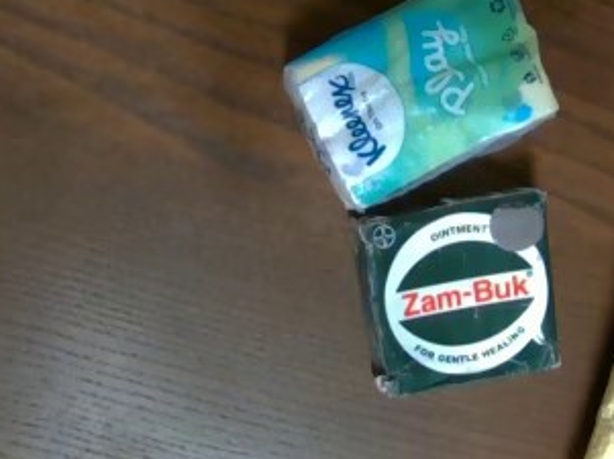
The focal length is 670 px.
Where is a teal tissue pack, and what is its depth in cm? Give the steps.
Pixel: (421, 88)
Edges: (313, 140), (534, 36)
Apparent size = sqrt((534 - 313)^2 + (140 - 36)^2) = 244 px
Real size ≈ 7.6 cm
Depth = focal length * real size / apparent size = 670 * 7.6 / 244 = 20.9 cm
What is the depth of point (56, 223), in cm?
23.9
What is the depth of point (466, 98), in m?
0.204
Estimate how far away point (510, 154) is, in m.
0.240
